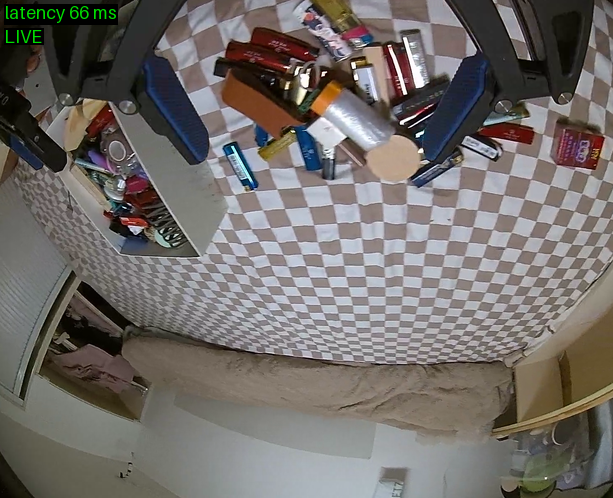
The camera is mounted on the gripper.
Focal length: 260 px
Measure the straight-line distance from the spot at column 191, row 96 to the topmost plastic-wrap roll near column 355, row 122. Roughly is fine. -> 227 mm
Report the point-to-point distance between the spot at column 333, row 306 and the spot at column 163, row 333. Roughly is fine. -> 991 mm
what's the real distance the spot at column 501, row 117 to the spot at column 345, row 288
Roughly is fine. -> 449 mm
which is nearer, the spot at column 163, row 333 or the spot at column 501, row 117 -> the spot at column 501, row 117
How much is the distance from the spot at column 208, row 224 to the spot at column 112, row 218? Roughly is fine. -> 245 mm
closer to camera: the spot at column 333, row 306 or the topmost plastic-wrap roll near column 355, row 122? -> the topmost plastic-wrap roll near column 355, row 122
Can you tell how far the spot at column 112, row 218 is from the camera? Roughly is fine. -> 414 mm
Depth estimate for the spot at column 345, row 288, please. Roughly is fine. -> 558 mm
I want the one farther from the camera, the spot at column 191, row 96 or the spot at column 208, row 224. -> the spot at column 208, row 224
